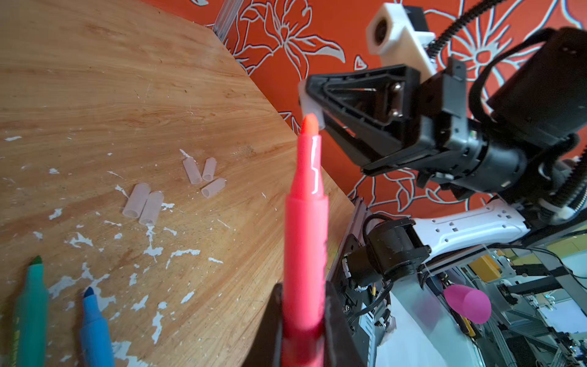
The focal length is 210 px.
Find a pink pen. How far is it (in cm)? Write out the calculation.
Pixel: (305, 242)
Edges: (285, 240), (327, 241)
Size in pixels = sqrt((327 - 285)^2 + (241 - 240)^2) = 42 px
Actual size: about 1.4 cm
Depth = focal length * actual size / size in pixels = 210 * 1.4 / 42 = 7.0 cm
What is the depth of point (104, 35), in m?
0.346
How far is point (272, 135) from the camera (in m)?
0.539
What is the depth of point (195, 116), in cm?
38.4
